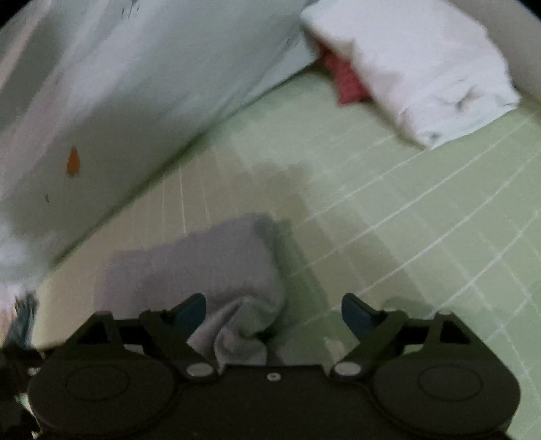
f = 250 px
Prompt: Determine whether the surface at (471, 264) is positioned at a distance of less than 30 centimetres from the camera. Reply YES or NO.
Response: YES

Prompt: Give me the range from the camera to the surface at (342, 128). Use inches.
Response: 12.0 inches

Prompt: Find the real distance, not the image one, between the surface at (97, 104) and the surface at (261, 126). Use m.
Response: 0.270 metres

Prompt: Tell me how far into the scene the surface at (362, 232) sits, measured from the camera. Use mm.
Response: 213 millimetres

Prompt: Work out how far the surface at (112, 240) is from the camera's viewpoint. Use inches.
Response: 15.3 inches

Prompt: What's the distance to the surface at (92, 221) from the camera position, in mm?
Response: 432 millimetres

